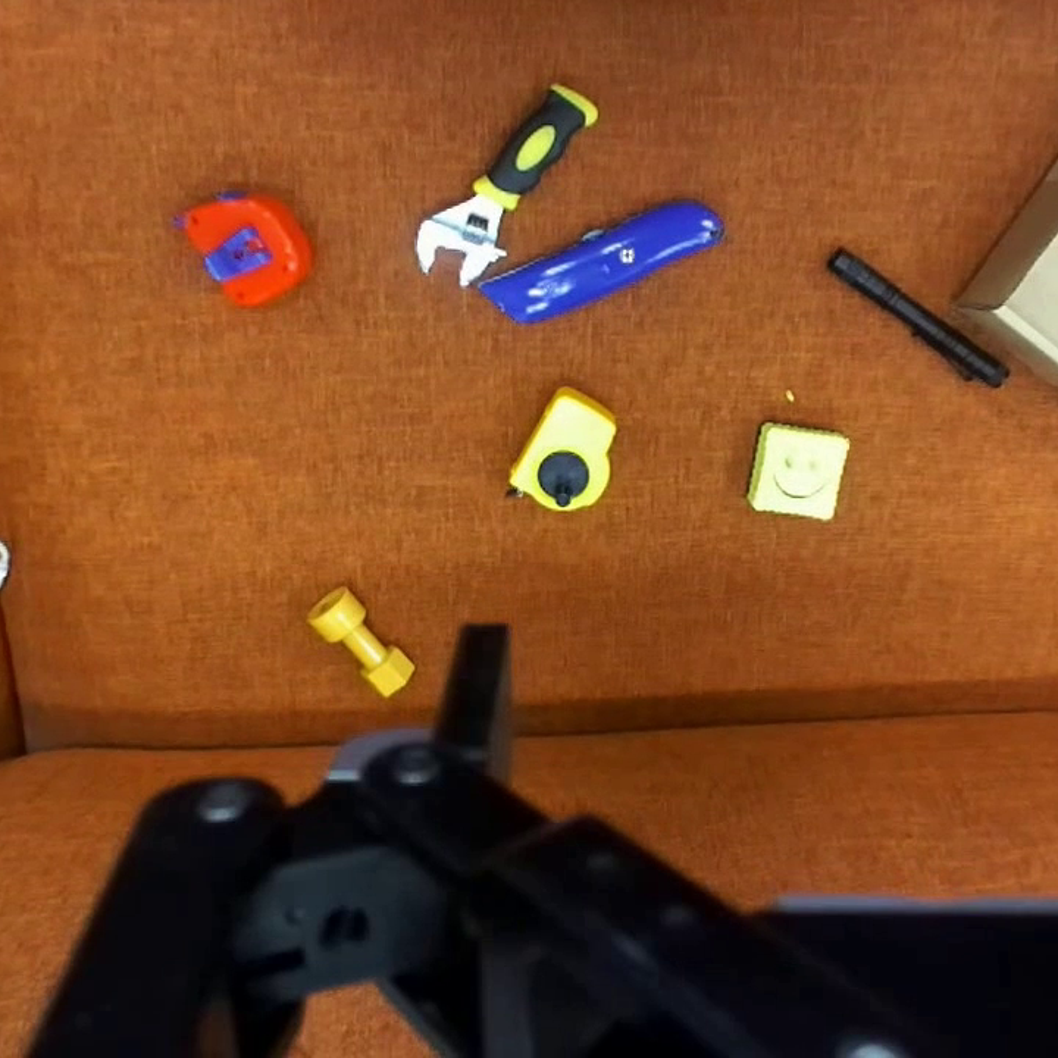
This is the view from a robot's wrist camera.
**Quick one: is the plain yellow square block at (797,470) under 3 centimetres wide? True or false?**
False

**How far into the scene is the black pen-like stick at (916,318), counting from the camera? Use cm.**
About 62.9 centimetres from the camera.

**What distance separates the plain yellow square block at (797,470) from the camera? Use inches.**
I'd say 25.2 inches.

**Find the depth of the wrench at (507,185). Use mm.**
The wrench at (507,185) sits about 578 millimetres away.

